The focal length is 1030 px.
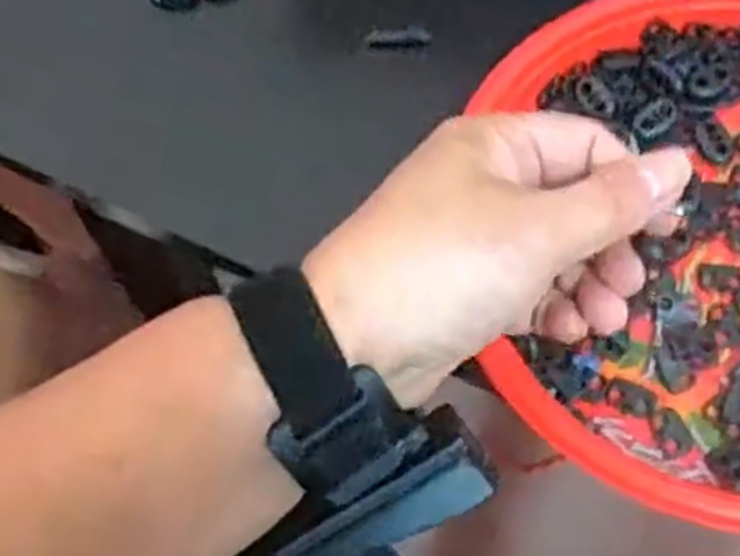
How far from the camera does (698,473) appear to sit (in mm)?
363

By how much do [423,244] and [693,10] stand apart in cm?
23.7

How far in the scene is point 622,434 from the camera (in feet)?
1.220

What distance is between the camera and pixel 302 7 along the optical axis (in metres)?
0.502

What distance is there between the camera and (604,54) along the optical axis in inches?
17.58

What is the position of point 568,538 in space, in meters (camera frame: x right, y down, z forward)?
(0.209, 0.272, 1.047)

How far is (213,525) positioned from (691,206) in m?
0.233

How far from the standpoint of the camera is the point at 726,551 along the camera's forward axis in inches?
39.67

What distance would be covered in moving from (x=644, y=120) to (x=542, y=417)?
0.146 metres

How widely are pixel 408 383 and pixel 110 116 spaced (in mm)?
251

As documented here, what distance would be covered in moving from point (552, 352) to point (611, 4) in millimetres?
164

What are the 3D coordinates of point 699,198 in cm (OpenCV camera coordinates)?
(13.7, -3.3, 41.2)

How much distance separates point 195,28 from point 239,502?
0.268 meters

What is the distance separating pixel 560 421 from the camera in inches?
14.06

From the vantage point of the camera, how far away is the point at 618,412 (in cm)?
37.6

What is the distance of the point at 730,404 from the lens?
1.218ft

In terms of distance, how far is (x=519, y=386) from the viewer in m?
0.363

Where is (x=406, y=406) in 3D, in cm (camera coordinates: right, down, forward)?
(1.2, 3.9, 30.7)
